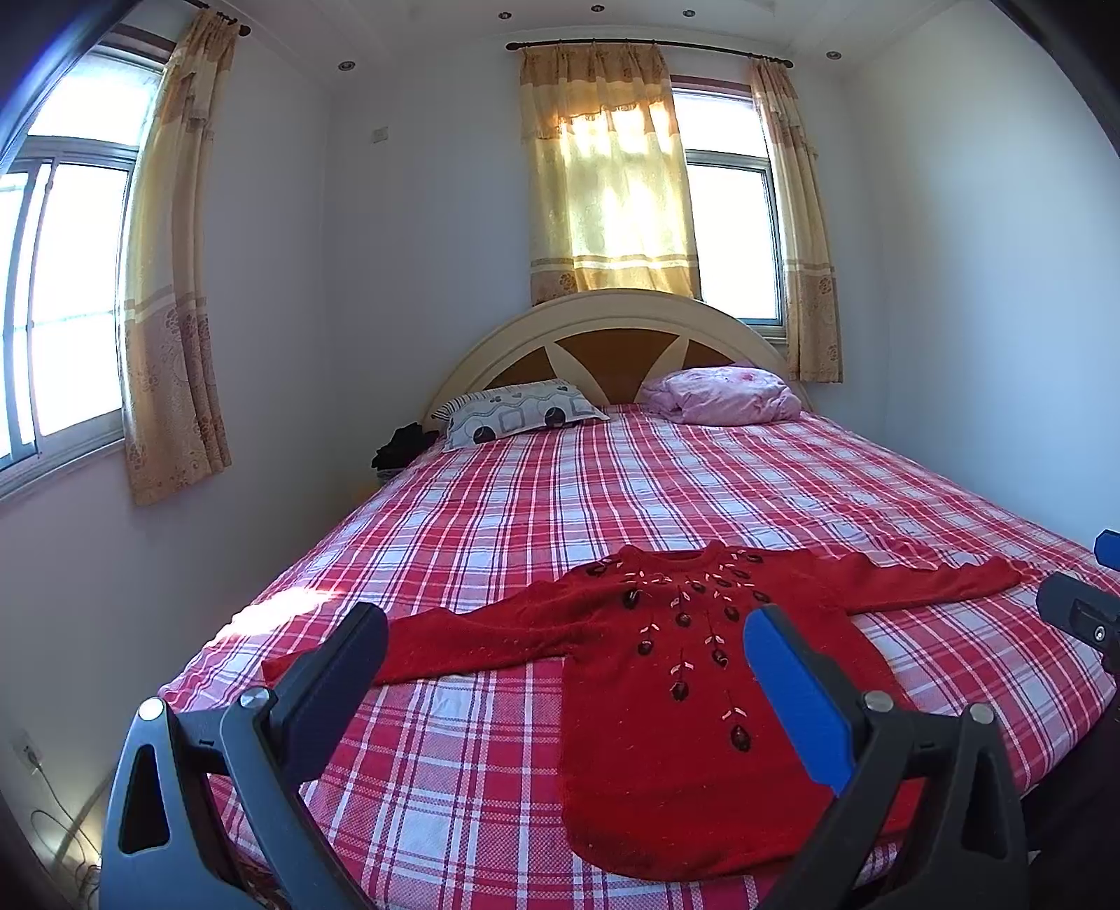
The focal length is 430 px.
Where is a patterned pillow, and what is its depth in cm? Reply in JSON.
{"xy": [503, 412], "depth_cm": 156.3}
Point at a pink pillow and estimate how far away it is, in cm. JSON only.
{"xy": [709, 396], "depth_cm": 153.1}
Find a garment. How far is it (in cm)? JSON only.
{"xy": [682, 775], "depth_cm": 29.8}
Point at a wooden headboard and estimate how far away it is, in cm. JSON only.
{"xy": [604, 342], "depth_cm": 193.0}
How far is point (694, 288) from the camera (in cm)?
185.8
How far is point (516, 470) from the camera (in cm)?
120.7
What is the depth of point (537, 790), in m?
0.306
